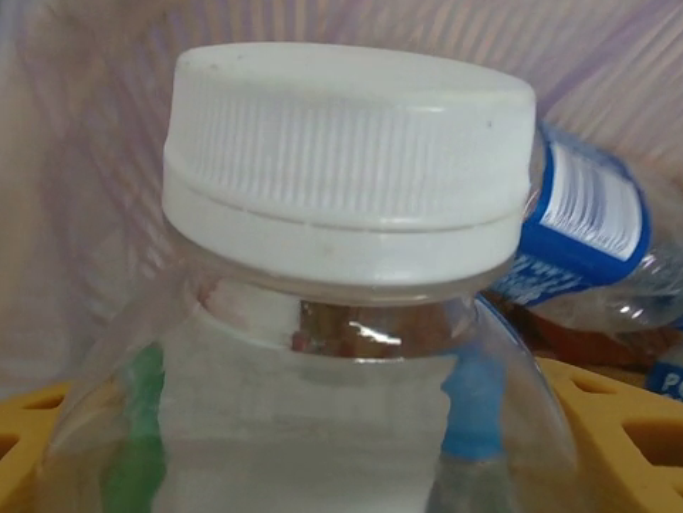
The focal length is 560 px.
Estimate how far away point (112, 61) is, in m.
0.116
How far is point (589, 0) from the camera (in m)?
0.143
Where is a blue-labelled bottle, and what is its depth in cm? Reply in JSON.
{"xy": [614, 259], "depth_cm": 15.7}
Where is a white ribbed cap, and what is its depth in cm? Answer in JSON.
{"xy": [330, 164], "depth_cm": 5.0}
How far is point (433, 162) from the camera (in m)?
0.052
